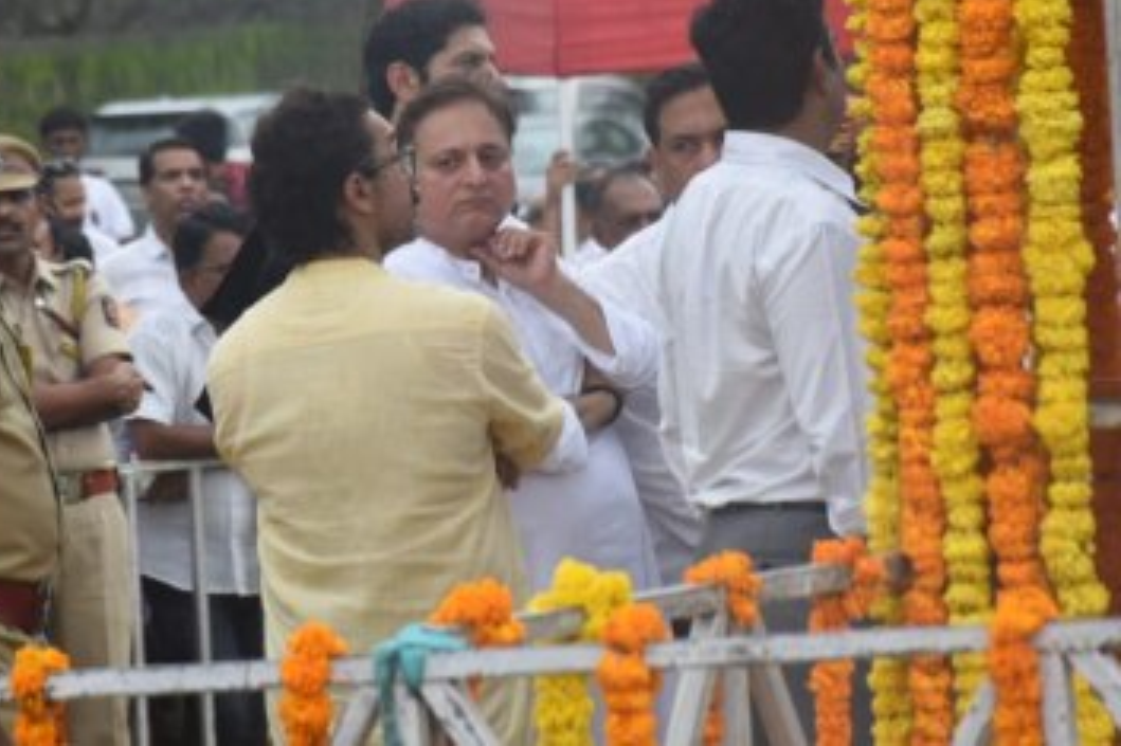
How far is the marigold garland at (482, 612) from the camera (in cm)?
789.0
